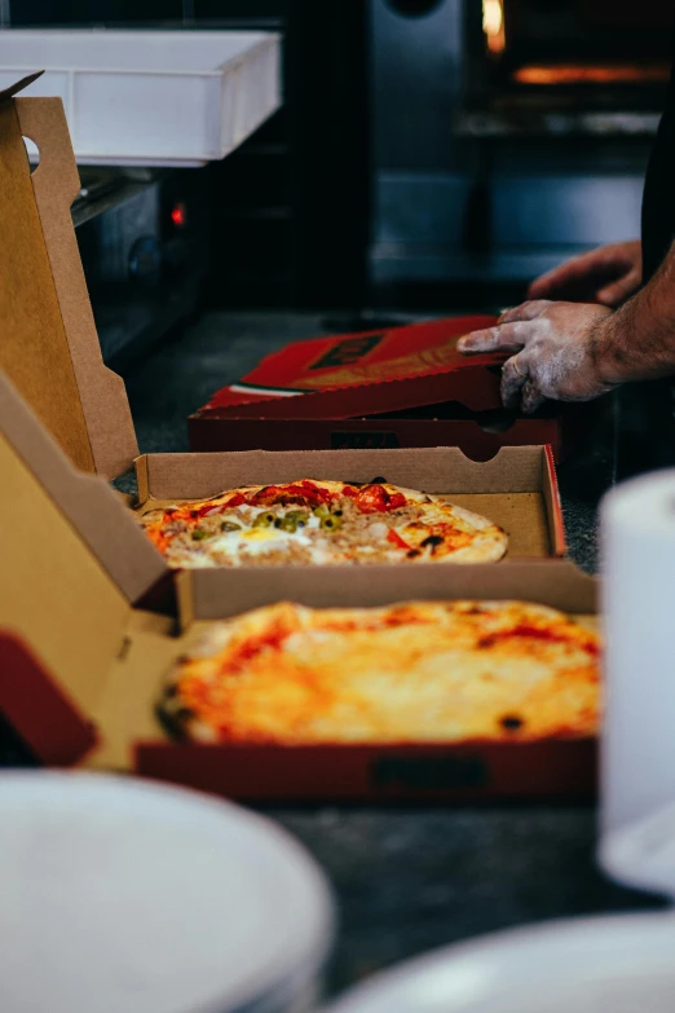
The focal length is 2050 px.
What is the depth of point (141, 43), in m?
2.472
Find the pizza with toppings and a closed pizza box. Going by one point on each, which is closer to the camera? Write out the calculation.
Pizza with toppings: pixel (387, 675), depth ≈ 131.2 cm
Closed pizza box: pixel (382, 397), depth ≈ 182.4 cm
Comparison: 131.2 < 182.4
Closer: pizza with toppings
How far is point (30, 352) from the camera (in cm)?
161.5
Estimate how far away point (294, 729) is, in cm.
125.4
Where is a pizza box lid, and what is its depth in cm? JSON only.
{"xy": [367, 375], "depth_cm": 186.2}
